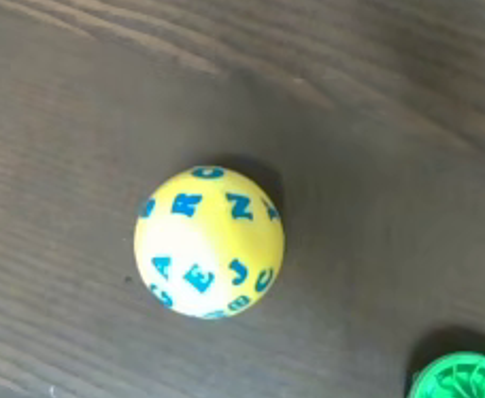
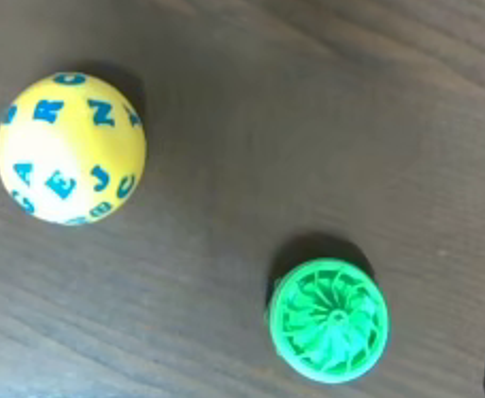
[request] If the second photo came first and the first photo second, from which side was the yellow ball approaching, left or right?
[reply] left
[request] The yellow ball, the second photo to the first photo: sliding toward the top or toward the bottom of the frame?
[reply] toward the bottom
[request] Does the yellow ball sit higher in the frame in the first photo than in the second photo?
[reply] no
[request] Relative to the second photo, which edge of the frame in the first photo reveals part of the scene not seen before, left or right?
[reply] left
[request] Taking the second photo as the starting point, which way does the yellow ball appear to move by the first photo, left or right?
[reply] right
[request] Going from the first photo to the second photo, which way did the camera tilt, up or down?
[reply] down
